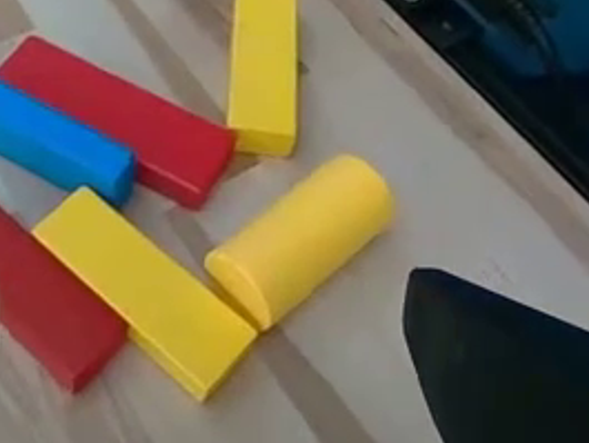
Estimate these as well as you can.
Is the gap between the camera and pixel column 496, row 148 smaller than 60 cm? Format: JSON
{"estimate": true}
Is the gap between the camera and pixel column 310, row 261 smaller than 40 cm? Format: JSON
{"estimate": true}
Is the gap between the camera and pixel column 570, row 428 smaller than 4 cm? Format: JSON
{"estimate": false}
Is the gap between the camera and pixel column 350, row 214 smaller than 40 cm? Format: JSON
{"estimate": true}
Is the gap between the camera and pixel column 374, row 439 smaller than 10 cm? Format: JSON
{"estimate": false}
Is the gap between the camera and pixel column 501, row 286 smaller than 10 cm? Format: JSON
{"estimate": false}
